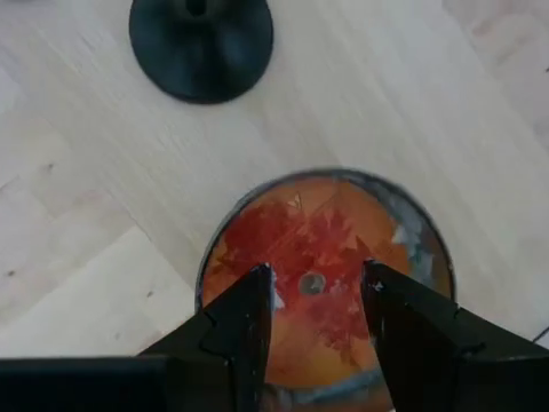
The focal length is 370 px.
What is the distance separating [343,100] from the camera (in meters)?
0.193

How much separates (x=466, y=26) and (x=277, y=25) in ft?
0.824

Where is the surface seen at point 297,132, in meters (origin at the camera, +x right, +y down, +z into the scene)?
(0.012, -0.038, 0.192)

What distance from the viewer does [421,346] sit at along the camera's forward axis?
0.228 feet

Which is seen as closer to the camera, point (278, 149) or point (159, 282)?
point (278, 149)

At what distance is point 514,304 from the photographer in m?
0.205

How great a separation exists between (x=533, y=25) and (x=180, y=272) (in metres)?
0.399

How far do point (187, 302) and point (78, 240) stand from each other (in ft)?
0.363

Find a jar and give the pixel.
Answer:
[323,269]

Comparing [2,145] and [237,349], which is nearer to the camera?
[237,349]

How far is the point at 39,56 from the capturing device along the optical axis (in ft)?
0.593

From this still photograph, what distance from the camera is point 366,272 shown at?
10.2 centimetres

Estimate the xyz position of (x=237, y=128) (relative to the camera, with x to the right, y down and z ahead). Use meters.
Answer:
(-0.019, -0.039, 0.190)

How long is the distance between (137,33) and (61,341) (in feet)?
0.938

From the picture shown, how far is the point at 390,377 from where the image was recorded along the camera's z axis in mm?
86

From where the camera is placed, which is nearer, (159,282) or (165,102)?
(165,102)

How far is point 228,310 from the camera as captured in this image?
7.4 cm

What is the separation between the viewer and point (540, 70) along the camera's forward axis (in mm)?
354
